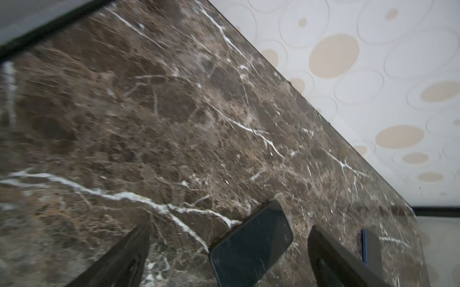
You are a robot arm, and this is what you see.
Ignoring sideways offset, the slab @ column 251, row 246 is ahead of the fingertips along the gripper's axis by 3.5 inches.
To reach the slab @ column 251, row 246, the hand has to go right.
